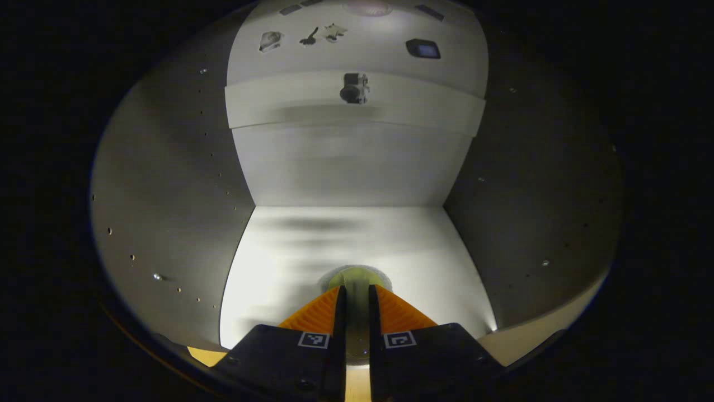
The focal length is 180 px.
Q1. I need to know which of pixel (220, 153) and pixel (385, 323) is farther from the camera.
A1. Pixel (220, 153).

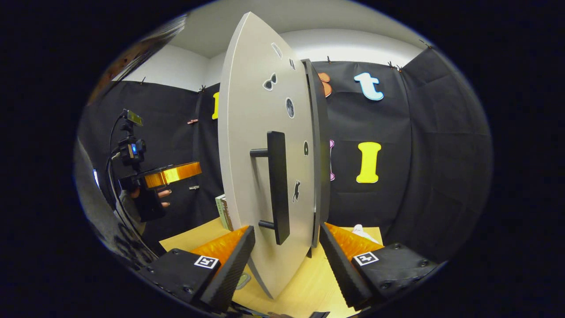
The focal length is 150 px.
Q2. I need to know which of pixel (184, 80) and pixel (251, 74) is farther from the camera.
A2. Pixel (184, 80).

